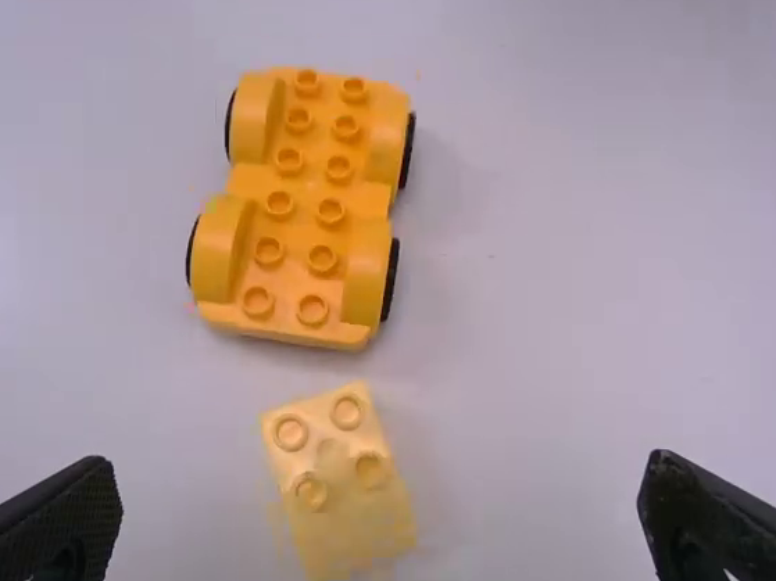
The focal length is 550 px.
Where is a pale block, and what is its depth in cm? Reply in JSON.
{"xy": [335, 483], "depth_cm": 14.7}
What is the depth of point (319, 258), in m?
0.17
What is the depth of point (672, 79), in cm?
22.9
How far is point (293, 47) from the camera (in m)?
0.22
